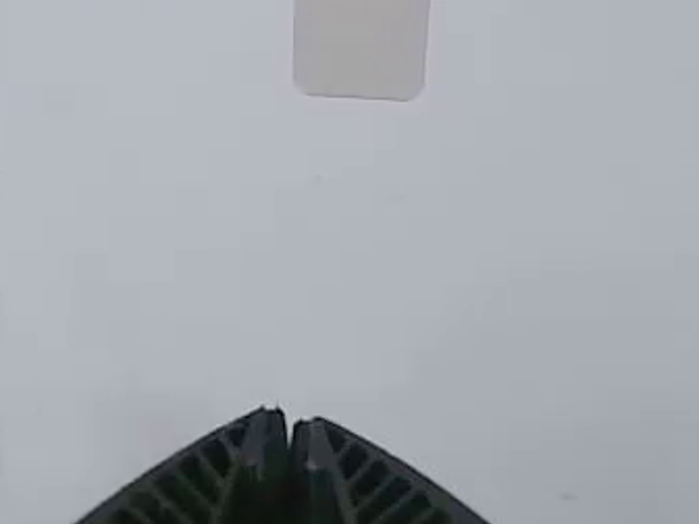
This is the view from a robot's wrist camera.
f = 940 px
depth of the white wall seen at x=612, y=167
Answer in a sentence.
The scene depth at the white wall seen at x=612, y=167 is 40.7 cm.
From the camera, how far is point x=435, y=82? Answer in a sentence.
The camera is separated from point x=435, y=82 by 39.8 cm.
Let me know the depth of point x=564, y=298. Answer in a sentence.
Relative to the camera, point x=564, y=298 sits at a depth of 42.8 cm.
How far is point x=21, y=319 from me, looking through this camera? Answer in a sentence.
In camera coordinates, point x=21, y=319 has a depth of 44.5 cm.
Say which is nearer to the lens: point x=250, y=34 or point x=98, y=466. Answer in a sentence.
Comparing point x=250, y=34 with point x=98, y=466, the nearer to the camera is point x=250, y=34.
